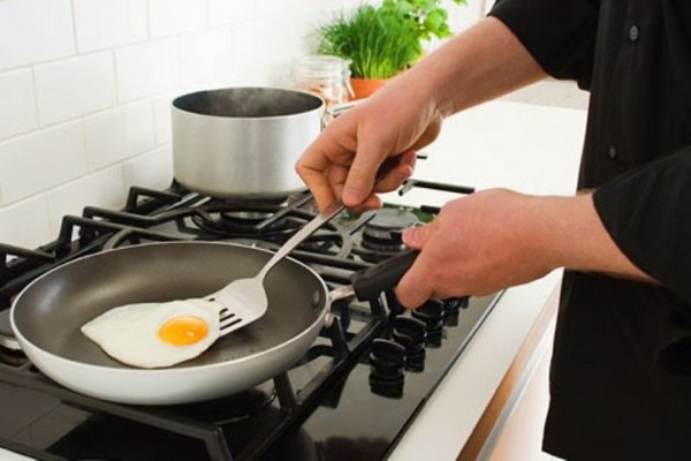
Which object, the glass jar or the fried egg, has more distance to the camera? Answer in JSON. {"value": "glass jar"}
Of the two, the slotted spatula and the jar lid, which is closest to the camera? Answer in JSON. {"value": "slotted spatula"}
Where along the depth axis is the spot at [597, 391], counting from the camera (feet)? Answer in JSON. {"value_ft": 4.0}
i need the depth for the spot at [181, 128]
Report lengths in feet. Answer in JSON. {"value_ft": 4.6}
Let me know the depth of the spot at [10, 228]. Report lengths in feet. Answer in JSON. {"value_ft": 4.4}
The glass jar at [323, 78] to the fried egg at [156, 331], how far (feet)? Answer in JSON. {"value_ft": 2.5}
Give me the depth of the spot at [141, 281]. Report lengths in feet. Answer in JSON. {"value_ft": 4.1}
